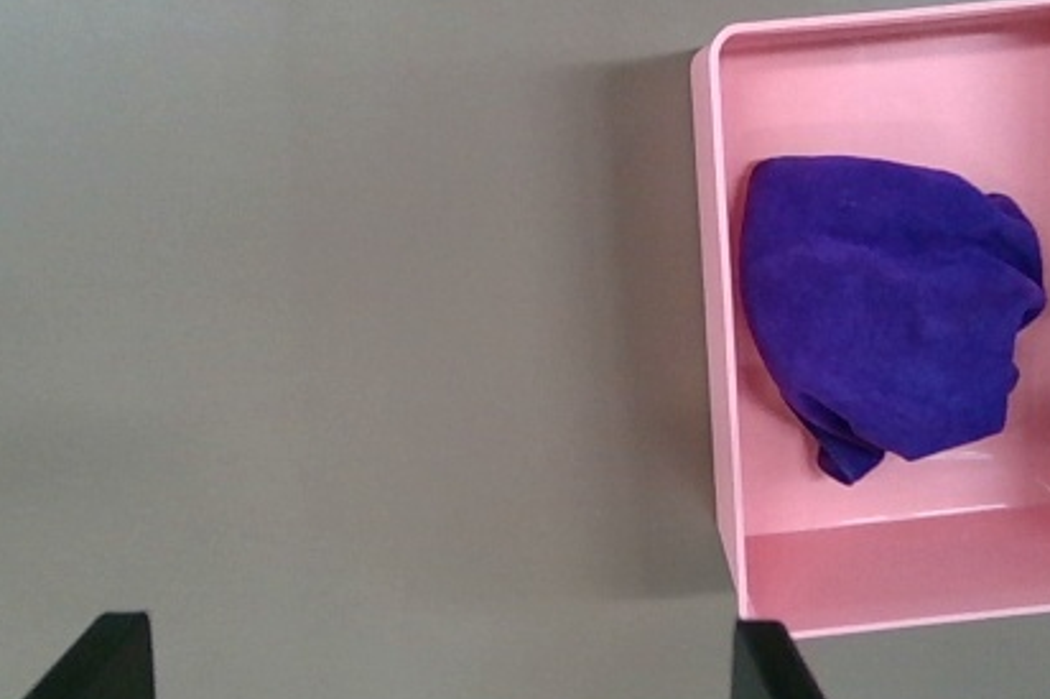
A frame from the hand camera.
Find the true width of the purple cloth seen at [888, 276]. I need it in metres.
Maybe 0.160 metres.
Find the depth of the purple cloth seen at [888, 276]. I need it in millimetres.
Estimated at 559 millimetres.
